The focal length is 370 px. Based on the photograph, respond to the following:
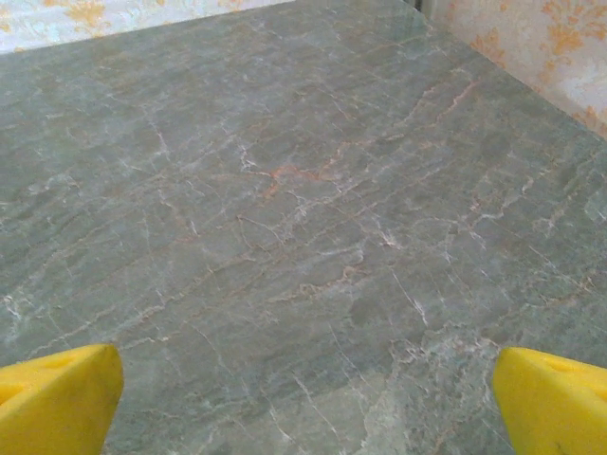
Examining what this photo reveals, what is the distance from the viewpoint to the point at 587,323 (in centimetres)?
16.2

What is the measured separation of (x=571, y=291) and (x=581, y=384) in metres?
0.123

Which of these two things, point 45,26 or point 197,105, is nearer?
point 197,105

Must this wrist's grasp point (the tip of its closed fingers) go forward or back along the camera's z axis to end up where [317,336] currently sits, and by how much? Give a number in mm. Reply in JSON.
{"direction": "forward", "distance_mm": 69}

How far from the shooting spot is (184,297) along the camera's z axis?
0.583ft

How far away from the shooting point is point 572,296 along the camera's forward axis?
0.170 metres

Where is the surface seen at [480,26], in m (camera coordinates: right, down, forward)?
(0.174, -0.200, 0.370)

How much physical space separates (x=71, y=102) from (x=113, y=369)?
277 millimetres

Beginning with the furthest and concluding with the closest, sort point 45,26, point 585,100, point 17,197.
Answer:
point 45,26
point 585,100
point 17,197

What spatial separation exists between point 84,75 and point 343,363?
1.070 ft

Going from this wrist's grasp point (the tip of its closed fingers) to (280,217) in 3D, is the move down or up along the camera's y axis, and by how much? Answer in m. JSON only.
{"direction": "up", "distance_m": 0.039}

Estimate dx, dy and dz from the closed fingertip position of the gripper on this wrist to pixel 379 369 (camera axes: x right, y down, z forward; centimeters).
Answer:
(3.0, 2.5, 5.9)

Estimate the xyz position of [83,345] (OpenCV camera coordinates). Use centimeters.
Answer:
(-10.1, 5.5, 16.5)

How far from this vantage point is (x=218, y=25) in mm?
374

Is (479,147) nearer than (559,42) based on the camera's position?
Yes

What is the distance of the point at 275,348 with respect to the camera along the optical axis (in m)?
0.160

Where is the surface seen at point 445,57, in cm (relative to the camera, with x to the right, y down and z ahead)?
(11.8, -14.3, 31.6)

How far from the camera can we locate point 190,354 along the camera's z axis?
0.523 feet

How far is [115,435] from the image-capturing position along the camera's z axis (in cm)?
14.1

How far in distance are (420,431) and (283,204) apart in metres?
0.130

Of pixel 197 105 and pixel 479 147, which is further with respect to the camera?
pixel 197 105

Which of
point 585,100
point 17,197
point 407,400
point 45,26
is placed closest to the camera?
point 407,400

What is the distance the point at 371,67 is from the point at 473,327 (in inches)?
9.05

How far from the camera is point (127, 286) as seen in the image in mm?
182

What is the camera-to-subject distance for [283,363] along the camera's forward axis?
156mm

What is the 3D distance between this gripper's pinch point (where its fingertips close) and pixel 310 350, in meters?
0.068

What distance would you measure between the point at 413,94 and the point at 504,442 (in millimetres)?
232
